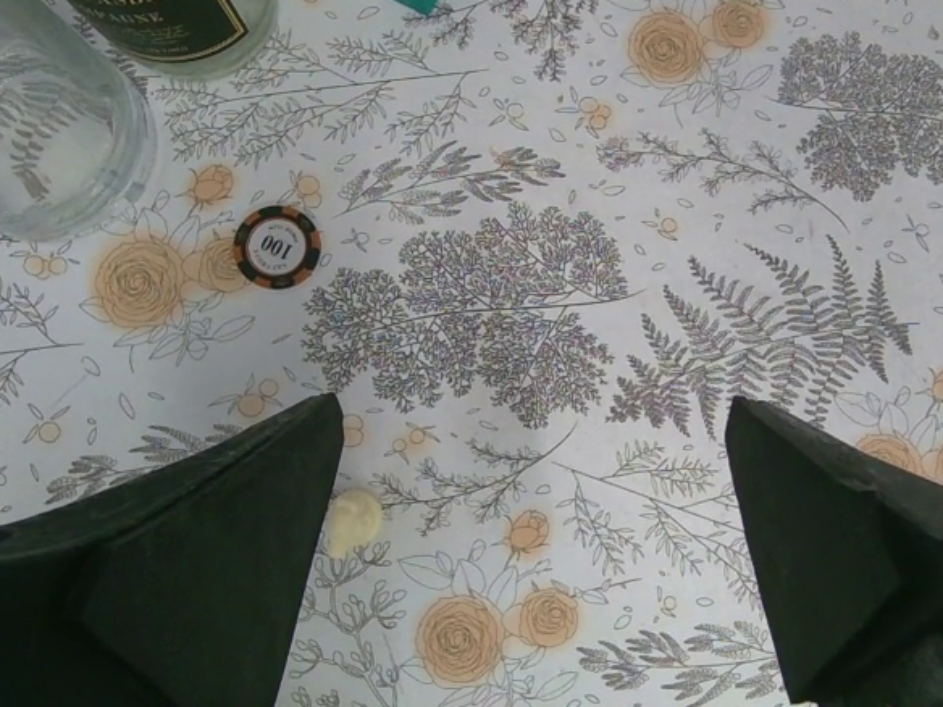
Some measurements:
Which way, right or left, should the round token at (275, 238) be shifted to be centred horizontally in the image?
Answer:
right
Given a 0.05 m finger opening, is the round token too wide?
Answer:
nope
